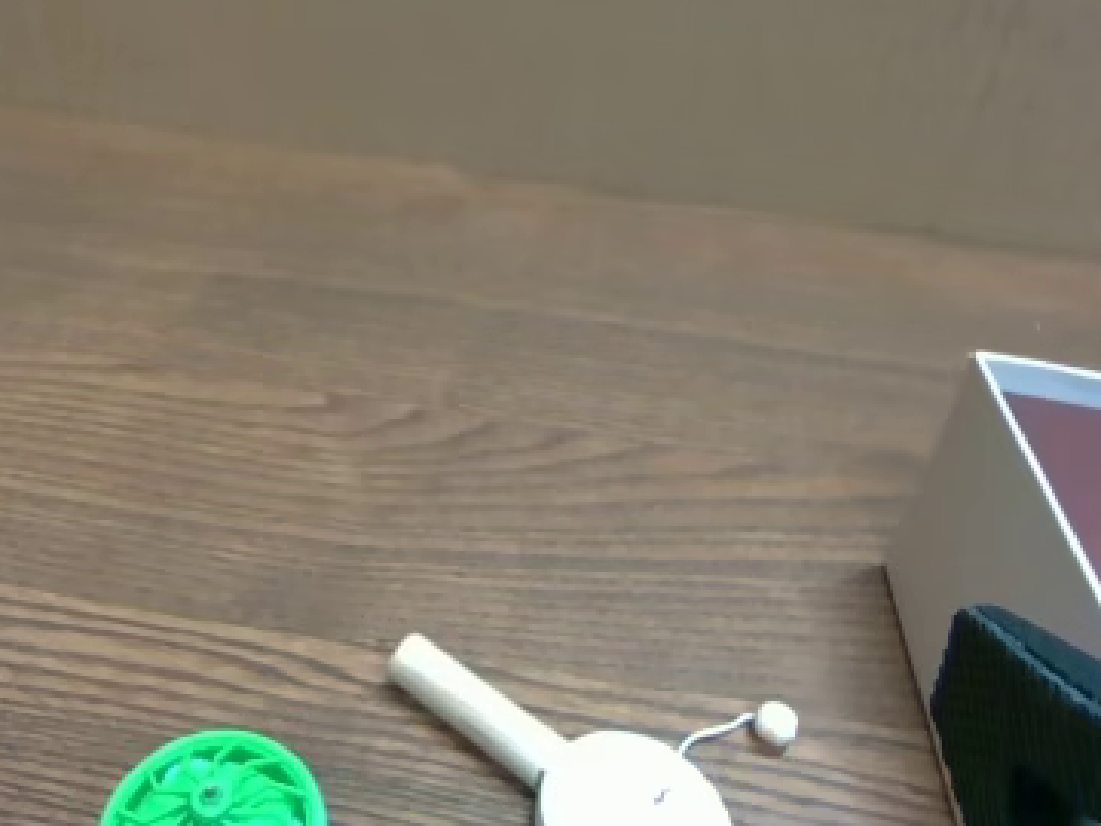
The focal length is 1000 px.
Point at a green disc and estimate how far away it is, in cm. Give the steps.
Pixel: (224, 784)
Edge pixels: (123, 781), (313, 781)
Size in pixels = 313 - 123 = 190 px
Physical size ≈ 4.4 cm
Distance = focal length × physical size / size in pixels = 1000 × 4.4 / 190 = 23.2 cm
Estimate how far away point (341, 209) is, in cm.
55.7
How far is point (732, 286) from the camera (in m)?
0.527
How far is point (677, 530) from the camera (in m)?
0.360
